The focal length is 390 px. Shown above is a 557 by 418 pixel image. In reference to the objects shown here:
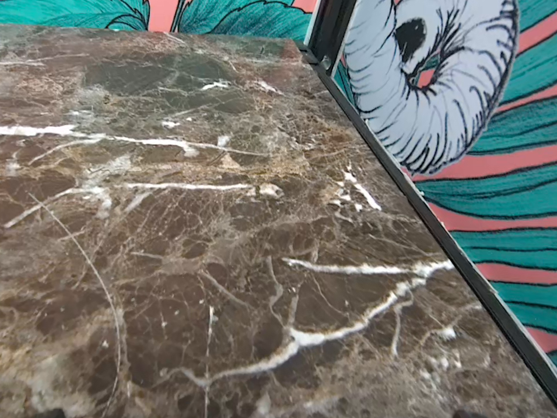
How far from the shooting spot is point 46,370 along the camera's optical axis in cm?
16.5

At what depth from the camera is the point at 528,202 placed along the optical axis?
0.984ft

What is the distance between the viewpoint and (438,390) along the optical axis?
0.678 ft

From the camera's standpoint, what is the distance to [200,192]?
0.26 metres

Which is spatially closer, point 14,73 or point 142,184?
point 142,184

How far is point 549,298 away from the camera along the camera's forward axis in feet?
0.96

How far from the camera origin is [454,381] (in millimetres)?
212

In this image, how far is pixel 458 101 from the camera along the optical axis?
13.68 inches

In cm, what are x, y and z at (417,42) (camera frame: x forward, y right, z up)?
(38.4, 13.1, 14.8)

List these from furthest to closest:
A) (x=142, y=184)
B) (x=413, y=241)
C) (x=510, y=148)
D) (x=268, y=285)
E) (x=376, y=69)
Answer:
(x=376, y=69) > (x=510, y=148) > (x=413, y=241) > (x=142, y=184) > (x=268, y=285)

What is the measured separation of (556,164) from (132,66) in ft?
1.09

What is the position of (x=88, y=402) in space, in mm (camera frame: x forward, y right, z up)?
(161, -81, -77)

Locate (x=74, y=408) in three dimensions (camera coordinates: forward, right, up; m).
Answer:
(0.158, -0.086, -0.078)

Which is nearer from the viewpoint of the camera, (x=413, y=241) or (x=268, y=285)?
(x=268, y=285)

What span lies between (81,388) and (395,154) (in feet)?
1.16

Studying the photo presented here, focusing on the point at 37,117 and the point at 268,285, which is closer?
the point at 268,285

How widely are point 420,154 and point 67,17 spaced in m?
0.38

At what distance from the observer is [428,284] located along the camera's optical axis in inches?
9.95

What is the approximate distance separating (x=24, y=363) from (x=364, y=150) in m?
0.27

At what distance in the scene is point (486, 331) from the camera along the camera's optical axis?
0.24 meters

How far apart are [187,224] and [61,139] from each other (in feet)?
0.35

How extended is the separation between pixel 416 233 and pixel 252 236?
0.390ft

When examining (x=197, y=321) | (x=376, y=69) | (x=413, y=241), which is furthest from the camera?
(x=376, y=69)
